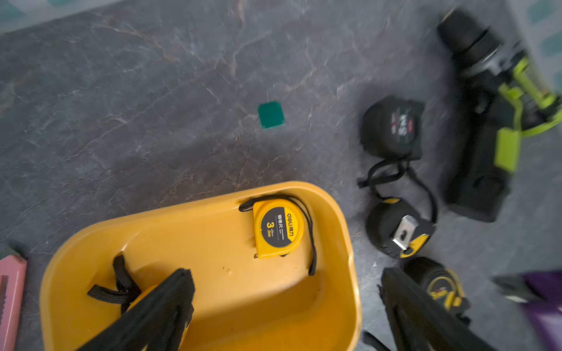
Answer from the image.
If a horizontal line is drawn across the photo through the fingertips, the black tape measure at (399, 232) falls above it.
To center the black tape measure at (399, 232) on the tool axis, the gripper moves 13.3 centimetres right and 7.2 centimetres down.
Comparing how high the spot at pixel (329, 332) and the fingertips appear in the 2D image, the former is lower.
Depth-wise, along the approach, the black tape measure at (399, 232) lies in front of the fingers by 10.9 centimetres.
